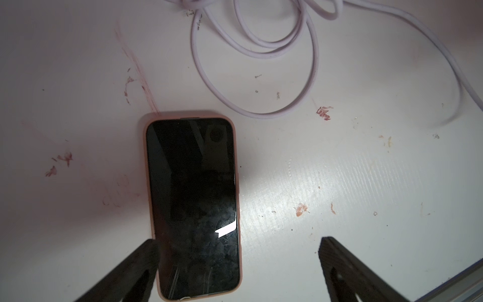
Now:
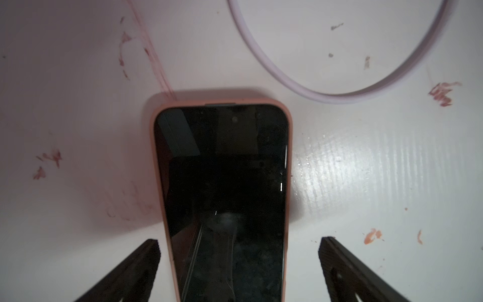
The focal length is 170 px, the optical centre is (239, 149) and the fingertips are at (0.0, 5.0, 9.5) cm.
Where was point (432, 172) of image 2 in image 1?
[329, 161]
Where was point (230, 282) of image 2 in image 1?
[199, 251]
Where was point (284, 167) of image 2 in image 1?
[231, 157]
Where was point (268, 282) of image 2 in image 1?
[228, 249]
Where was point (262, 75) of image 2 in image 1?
[216, 103]
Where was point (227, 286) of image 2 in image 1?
[197, 254]
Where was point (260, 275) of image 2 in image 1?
[221, 242]
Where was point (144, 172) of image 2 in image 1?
[135, 168]
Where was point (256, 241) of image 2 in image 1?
[217, 213]
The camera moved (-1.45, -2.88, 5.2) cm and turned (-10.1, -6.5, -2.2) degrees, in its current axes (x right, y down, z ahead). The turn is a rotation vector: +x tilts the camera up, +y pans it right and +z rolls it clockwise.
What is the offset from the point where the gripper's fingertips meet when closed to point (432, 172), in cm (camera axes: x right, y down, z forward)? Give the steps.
Same point in image 1: (329, 161)
Lens distortion: small
With the camera's turn undone = (329, 161) rotated by (10.1, 6.5, 2.2) degrees = (356, 135)
Disparity in x = 356 − 432 = -76 px
Pixels from centre = 356 − 239 = 117 px
Depth = (focal length × move right − pixels from centre × move ahead) / disparity = (170 × (-1.45) − 117 × 5.2) / (-76) = (-246.5 − 608.4) / (-76) = -854.9 / (-76) = 11.2 cm
Right of the camera = (x − centre x) × depth / focal length = (432 − 239) × 11.2 / 170 = 12.7 cm
Down from the camera = (y − centre y) × depth / focal length = (172 − 149) × 11.2 / 170 = 1.5 cm
Offset = (right, down, depth) − fingertips = (12.7, 1.5, 11.2) − (0.0, 5.0, 9.5) = (12.7, -3.5, 1.7) cm
Would closing now pinch that exact spot? no
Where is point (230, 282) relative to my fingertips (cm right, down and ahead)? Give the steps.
Same point in image 1: (199, 251)
Lens distortion: small
With the camera's turn undone = (199, 251) rotated by (10.1, 6.5, 2.2) degrees = (218, 211)
Disparity in y = 211 − 282 = -71 px
Pixels from centre = 211 − 149 = 62 px
Depth = (focal length × move down − pixels from centre × move ahead) / disparity = (170 × (-2.88) − 62 × 5.2) / (-71) = (-489.6 − 322.4) / (-71) = -812 / (-71) = 11.4 cm
Right of the camera ≈ -0.6 cm
Down from the camera ≈ 8.3 cm
Offset = (right, down, depth) − fingertips = (-0.6, 8.3, 11.4) − (0.0, 5.0, 9.5) = (-0.6, 3.3, 1.9) cm
Would closing now pinch that exact spot? no
